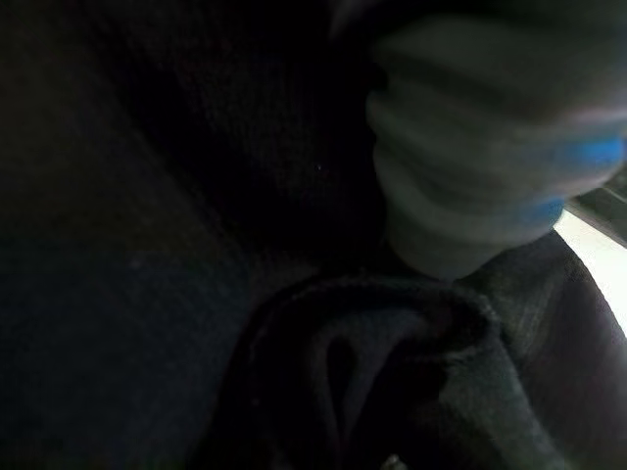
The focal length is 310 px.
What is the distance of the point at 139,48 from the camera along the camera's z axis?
66 mm

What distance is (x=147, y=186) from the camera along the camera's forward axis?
0.072 meters

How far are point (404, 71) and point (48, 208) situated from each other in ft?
0.260

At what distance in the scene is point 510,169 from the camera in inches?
2.76

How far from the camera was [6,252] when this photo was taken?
0.211 feet

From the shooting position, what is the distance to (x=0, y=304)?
0.215 feet

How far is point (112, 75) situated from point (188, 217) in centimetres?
3.3

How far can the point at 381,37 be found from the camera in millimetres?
67

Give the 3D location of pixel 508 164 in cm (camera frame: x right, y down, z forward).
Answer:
(4.2, -2.0, 6.9)

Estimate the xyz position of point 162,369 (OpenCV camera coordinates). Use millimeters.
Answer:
(-37, 27, 71)

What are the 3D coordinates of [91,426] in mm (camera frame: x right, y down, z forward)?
(-46, 35, 62)

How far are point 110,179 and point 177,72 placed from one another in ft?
0.095

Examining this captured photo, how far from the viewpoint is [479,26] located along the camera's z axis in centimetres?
5.6

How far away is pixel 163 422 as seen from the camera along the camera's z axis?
2.79 inches

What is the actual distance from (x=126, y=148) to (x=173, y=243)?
2.3 centimetres

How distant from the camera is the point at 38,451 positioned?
0.064 m

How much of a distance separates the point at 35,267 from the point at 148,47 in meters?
0.051
